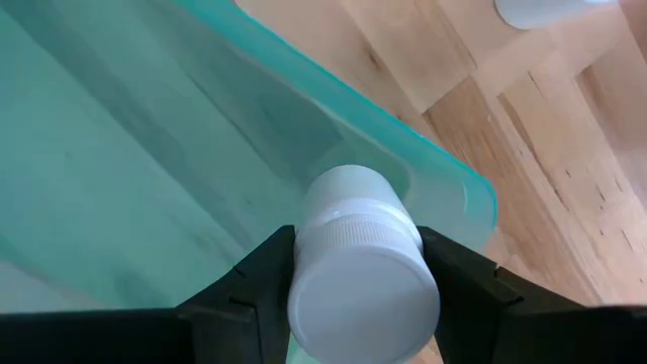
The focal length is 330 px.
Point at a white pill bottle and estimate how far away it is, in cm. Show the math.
Pixel: (356, 252)
Edges: (295, 264), (426, 264)
Size in the image = 426 - 295 = 131 px
Real size ≈ 3.0 cm
Depth = focal length * real size / size in the image = 330 * 3.0 / 131 = 7.6 cm
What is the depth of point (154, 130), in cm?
17.1
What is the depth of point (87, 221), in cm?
17.6
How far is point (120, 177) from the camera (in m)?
0.17
